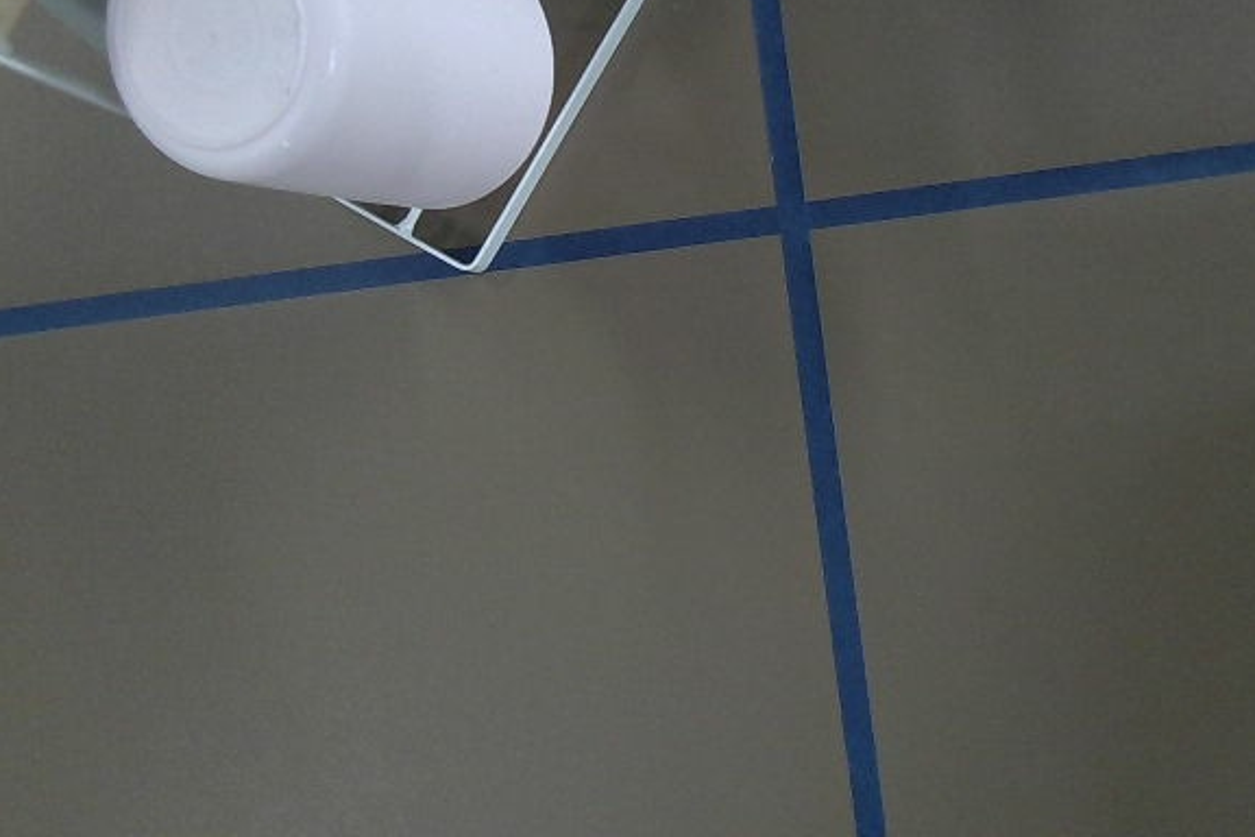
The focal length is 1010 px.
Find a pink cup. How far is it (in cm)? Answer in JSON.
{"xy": [306, 46], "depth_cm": 19.7}
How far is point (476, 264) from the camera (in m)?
0.355
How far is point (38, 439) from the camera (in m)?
0.368
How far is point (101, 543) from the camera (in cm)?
36.5
